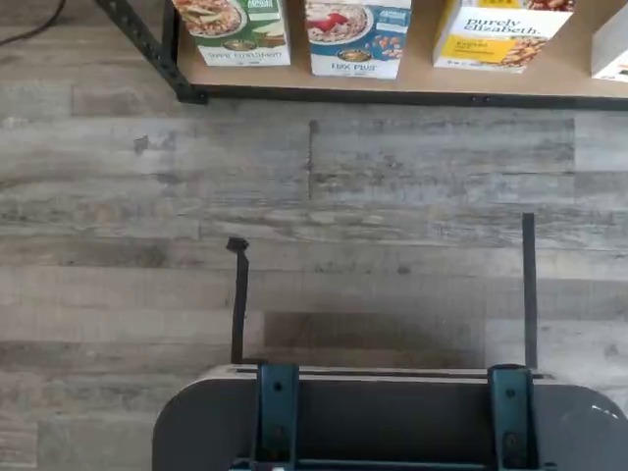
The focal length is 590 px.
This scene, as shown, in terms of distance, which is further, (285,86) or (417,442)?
(285,86)

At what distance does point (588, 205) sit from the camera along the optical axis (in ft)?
3.084

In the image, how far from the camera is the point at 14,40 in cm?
99.8

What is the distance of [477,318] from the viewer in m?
0.937

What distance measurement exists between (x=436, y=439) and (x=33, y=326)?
691 millimetres

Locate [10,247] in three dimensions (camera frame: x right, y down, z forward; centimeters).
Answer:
(-51.3, 0.2, 98.0)

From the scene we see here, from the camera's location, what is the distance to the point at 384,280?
37.29 inches

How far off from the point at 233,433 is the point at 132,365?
15.78 inches

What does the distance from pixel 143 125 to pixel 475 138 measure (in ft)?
1.779

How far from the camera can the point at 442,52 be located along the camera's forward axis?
828mm

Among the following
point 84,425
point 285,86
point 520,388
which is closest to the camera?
point 520,388

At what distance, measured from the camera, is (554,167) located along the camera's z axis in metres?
0.946

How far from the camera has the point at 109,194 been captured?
0.978m

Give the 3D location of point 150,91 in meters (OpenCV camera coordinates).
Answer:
(-0.284, -0.255, 0.984)

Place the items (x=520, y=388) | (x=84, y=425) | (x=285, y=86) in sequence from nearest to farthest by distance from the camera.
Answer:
(x=520, y=388) → (x=285, y=86) → (x=84, y=425)

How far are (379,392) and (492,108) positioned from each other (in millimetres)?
544

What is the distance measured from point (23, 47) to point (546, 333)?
974 mm

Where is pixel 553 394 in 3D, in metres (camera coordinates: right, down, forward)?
(0.239, 0.153, 0.616)

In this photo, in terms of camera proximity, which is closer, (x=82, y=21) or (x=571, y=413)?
(x=571, y=413)

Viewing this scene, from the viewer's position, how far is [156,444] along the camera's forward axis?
625mm

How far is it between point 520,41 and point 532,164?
0.234 meters

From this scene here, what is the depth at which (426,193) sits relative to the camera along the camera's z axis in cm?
95.0
